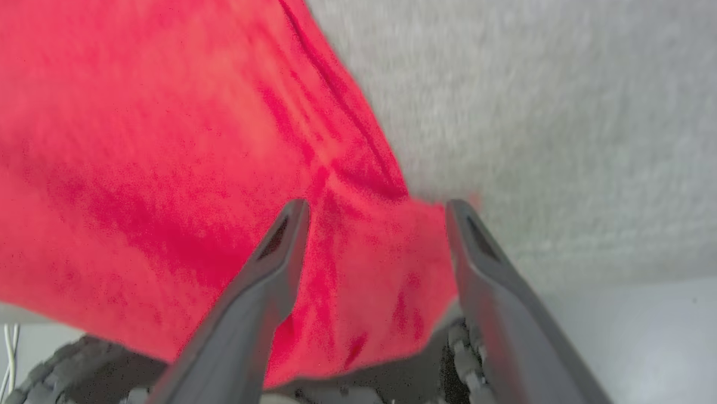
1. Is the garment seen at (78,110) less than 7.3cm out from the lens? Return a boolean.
false
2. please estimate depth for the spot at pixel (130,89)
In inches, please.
5.4in
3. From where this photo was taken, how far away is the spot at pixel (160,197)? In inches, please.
5.7in
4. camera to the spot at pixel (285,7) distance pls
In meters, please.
0.121m
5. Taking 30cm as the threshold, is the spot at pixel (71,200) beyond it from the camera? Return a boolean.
false
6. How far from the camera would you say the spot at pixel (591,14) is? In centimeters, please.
10.5cm
